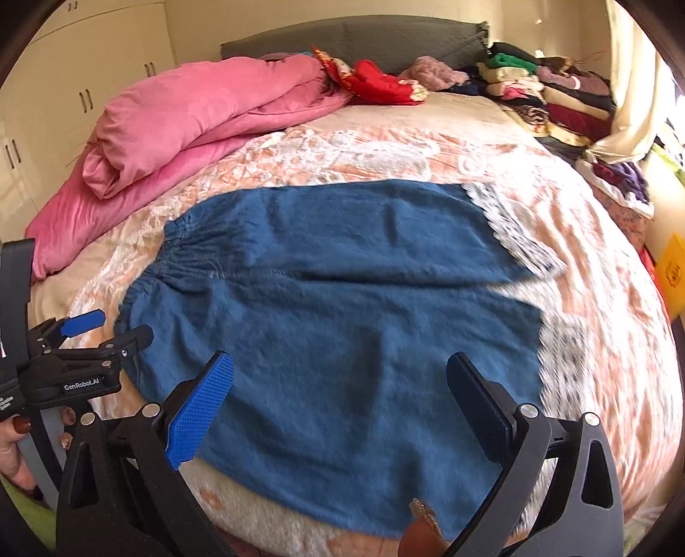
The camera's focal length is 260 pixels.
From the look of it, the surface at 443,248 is 27.6 cm from the camera.
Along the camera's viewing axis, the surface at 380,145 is 51.1 cm out.
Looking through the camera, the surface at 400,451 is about 14.9 cm away.
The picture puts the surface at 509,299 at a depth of 20.4 cm.
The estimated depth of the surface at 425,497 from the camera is 12.6 cm.
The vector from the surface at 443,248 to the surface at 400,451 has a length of 21.2 cm.
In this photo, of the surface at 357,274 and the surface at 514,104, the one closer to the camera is the surface at 357,274.
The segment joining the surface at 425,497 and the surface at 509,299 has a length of 18.0 cm.
